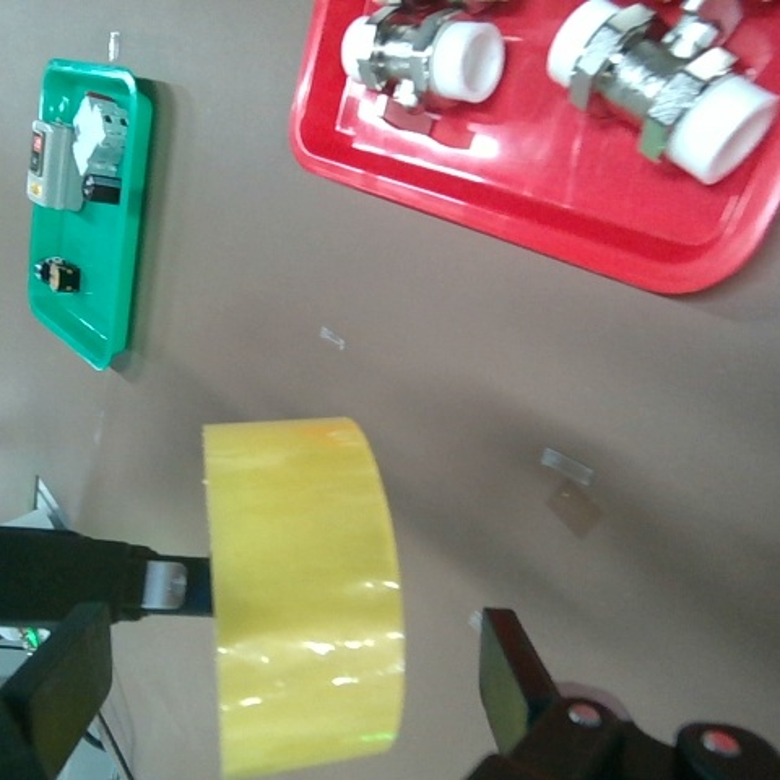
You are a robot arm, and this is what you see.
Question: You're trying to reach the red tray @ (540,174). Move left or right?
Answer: Right

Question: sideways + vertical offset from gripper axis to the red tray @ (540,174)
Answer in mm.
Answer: Right: 127 mm; up: 162 mm

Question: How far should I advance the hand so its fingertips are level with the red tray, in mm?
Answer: 218 mm

